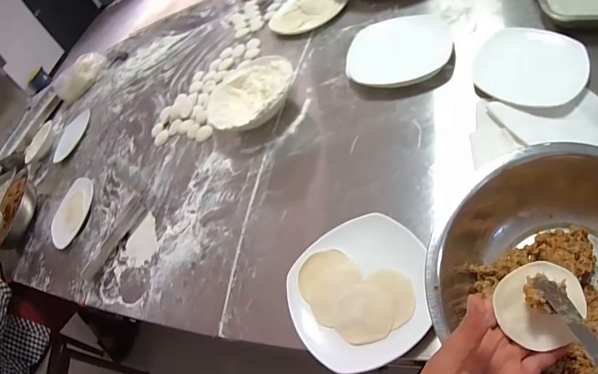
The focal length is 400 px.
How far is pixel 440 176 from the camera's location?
0.493 m

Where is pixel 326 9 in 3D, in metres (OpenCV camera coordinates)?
(0.038, -0.377, 0.794)

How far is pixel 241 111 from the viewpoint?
66.8 centimetres

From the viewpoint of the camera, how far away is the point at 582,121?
43.8cm

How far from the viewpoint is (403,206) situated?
498mm

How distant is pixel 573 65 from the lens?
47.5cm

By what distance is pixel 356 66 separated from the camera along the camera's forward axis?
655 millimetres

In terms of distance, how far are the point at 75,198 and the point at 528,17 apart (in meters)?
1.048

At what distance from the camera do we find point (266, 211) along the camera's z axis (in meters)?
0.599

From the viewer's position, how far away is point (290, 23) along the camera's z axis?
0.817 meters

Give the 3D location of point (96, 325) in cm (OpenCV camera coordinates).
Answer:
(-74.5, 44.3, 121.8)

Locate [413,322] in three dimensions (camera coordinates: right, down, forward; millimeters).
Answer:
(122, 149, 407)

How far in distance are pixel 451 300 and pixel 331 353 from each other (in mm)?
148

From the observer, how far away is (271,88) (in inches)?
26.14

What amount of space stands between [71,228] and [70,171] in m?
0.256
